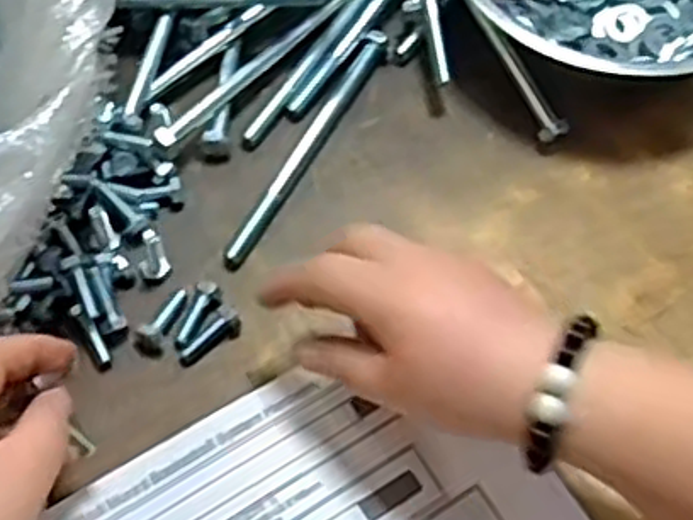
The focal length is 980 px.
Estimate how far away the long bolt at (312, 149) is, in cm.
50.3
